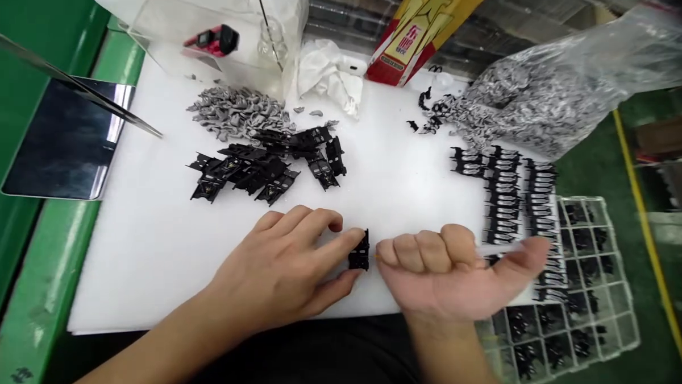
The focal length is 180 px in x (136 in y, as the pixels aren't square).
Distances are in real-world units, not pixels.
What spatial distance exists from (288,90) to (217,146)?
121 mm

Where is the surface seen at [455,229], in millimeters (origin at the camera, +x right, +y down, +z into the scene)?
(97, 43, 164)

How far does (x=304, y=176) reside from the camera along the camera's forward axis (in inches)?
8.31

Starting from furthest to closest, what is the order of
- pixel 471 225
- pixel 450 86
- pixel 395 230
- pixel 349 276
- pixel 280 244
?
pixel 450 86 > pixel 471 225 > pixel 395 230 > pixel 349 276 > pixel 280 244

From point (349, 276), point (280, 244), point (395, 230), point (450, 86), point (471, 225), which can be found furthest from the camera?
point (450, 86)

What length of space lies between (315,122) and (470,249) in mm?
228

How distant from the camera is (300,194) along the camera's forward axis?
8.16 inches

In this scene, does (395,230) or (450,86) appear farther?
(450,86)

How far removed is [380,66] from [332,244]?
0.30m

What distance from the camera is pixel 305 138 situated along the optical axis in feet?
0.61

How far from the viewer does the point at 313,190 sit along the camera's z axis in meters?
0.21

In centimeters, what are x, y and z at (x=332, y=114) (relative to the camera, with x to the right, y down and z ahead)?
(-1.2, -12.9, 22.9)

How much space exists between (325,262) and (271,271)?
0.138 feet

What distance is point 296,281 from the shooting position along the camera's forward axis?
0.13 meters

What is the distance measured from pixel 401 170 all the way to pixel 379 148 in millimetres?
48

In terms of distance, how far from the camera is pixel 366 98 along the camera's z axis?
250mm

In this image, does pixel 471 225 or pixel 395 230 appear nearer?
pixel 395 230

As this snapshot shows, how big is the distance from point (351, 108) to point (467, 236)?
0.718ft

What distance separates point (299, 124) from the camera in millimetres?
212

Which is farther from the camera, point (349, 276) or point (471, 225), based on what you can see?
point (471, 225)

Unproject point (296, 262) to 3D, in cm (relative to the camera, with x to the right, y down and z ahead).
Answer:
(-3.4, 7.1, 13.4)

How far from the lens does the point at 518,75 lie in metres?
0.28

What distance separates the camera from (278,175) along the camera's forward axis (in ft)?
0.63
